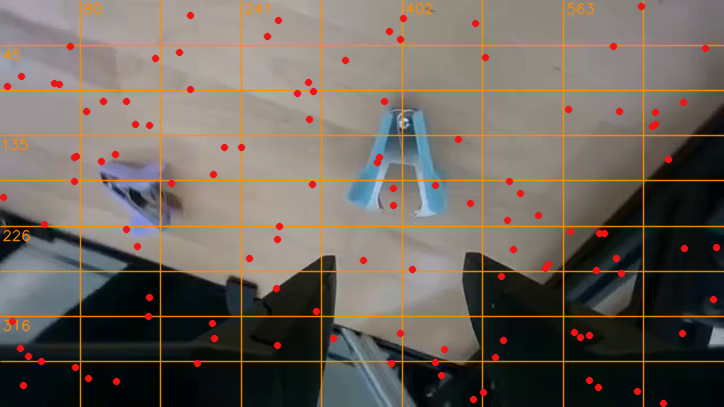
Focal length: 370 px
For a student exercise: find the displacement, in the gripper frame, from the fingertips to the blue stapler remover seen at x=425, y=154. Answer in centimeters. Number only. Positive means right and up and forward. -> (1.9, 1.7, 7.9)
